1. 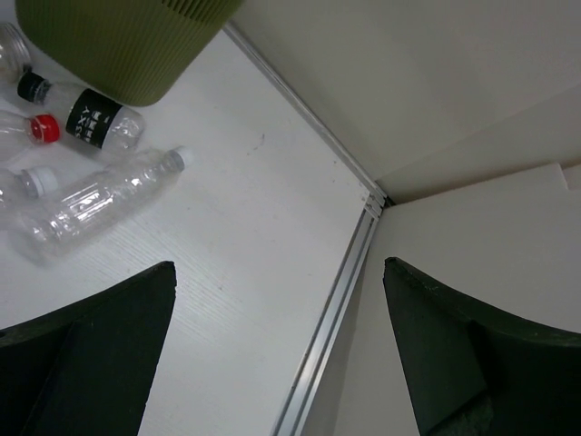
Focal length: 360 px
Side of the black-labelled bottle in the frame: left.
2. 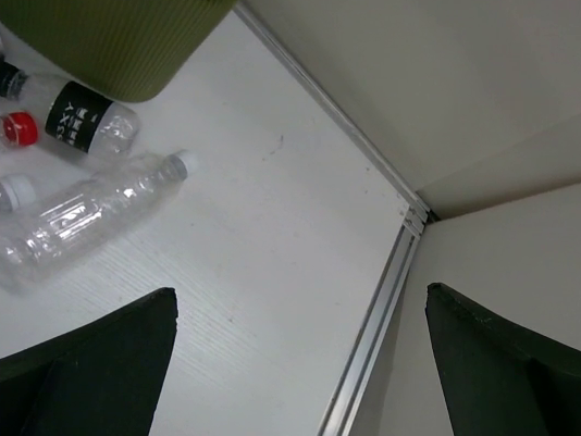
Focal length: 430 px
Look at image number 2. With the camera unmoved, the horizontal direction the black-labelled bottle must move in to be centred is right.
